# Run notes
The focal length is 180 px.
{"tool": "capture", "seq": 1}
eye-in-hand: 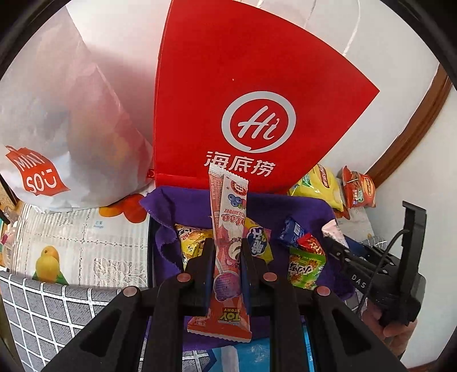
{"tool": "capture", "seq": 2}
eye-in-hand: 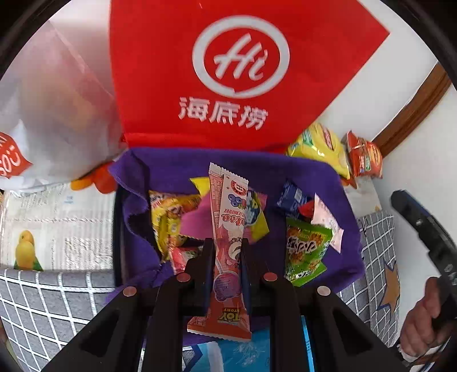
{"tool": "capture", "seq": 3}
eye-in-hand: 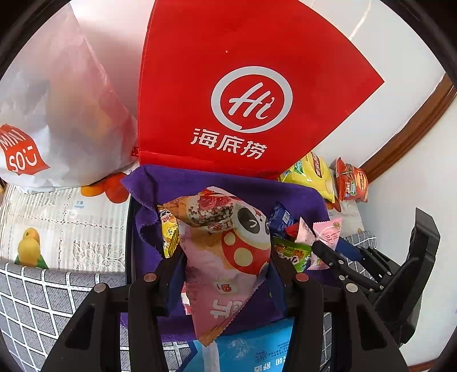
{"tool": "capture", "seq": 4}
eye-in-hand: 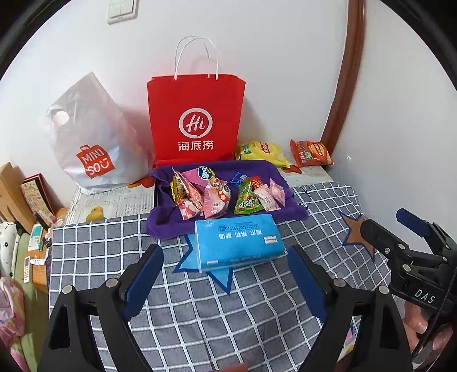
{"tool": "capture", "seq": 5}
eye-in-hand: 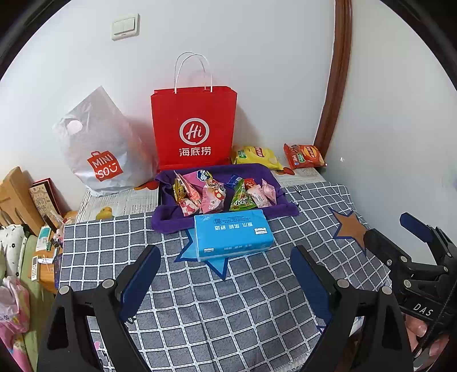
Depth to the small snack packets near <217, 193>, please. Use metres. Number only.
0.409

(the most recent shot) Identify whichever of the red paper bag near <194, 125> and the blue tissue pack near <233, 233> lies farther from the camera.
red paper bag

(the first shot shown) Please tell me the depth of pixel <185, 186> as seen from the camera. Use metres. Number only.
0.253

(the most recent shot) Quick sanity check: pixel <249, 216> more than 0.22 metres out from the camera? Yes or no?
yes

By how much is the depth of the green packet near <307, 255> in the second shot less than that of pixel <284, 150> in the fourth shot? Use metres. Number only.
0.501

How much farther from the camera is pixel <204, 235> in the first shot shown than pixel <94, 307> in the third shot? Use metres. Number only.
0.152

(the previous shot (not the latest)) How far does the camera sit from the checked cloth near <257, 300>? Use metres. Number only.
0.274

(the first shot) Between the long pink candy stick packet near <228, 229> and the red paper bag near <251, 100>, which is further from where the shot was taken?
red paper bag

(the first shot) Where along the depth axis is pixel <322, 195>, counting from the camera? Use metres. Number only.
0.336

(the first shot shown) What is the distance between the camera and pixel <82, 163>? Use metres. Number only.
0.133

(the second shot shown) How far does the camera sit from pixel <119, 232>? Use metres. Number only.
0.151

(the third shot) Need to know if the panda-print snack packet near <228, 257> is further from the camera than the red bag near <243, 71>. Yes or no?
no

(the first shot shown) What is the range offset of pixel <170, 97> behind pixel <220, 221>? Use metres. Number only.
0.029

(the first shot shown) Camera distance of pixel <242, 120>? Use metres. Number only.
0.171

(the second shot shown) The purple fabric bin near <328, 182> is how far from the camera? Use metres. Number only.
0.269

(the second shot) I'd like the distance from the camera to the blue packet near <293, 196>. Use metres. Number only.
0.239

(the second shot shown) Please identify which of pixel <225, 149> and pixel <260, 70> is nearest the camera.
pixel <260, 70>

